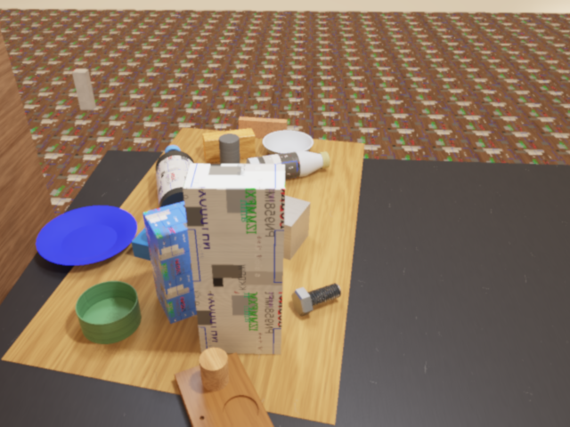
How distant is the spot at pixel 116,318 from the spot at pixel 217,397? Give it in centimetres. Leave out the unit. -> 18.0
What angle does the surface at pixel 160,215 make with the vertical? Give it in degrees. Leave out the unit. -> 90
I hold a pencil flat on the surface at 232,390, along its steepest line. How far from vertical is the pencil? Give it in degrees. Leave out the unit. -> 90
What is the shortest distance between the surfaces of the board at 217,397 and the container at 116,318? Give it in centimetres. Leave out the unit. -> 9.1
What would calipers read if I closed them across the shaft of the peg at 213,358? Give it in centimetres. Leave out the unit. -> 3.0
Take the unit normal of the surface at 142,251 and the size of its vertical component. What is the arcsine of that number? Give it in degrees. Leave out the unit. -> 0
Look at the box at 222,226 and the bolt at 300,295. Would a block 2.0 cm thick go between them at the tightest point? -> Yes.
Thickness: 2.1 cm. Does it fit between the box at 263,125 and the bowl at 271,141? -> No.
